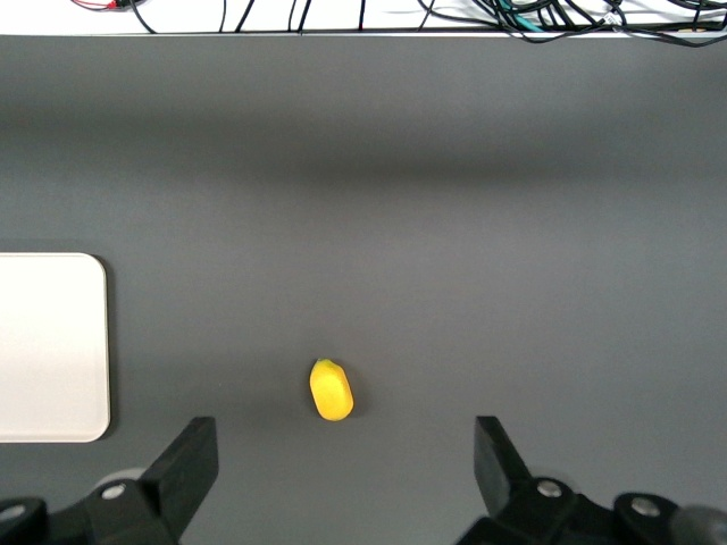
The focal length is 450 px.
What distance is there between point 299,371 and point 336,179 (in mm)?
262

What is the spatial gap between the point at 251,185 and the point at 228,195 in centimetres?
3.3

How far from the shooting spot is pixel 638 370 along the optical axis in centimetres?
60.9

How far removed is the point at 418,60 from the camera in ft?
1.934

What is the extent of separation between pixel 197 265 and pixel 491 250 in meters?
0.391

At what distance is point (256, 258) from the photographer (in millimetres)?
600

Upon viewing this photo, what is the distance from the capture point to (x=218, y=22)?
0.591 m

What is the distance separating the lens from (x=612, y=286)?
60.0 centimetres

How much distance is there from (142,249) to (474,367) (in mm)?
470

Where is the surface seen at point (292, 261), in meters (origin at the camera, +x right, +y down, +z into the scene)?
(-0.104, -0.010, 0.600)

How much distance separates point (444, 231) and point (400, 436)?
285mm

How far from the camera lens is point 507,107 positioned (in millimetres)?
589

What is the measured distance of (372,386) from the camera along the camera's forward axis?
609 millimetres

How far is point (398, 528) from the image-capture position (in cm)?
62.4

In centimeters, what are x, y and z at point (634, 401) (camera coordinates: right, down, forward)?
(35.5, 17.8, 61.1)

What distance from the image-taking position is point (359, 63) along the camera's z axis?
1.938 feet

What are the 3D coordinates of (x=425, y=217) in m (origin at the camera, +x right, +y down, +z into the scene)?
(0.072, -0.068, 0.596)

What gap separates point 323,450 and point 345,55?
0.529m
